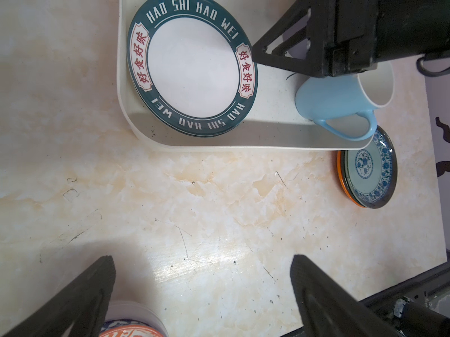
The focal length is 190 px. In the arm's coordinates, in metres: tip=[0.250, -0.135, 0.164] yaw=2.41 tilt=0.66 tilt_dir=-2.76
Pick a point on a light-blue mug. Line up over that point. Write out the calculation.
Light-blue mug: pixel (330, 97)
Going straight down, the gripper lands at: (157, 220)
Gap right in the image ≈ 0.233 m
Gap up in the image ≈ 0.160 m
Image right, in the arm's axes = (cos(yaw), sin(yaw)) = (cos(2.41), sin(2.41)) = (-0.744, 0.668)
Image up, in the arm's axes = (-sin(yaw), cos(yaw)) = (-0.668, -0.744)
Move = gap right × image right + gap up × image up = 0.233 × (-0.744, 0.668) + 0.160 × (-0.668, -0.744) = (-0.280, 0.037) m
Target = tip + move = (0.250, -0.135) + (-0.280, 0.037) = (-0.030, -0.098) m
Distance to move = √((-0.280)² + 0.037²) = 0.282 m
Lined up before the move (within 0.02 m)? 0.282 ≥ 0.02, so no
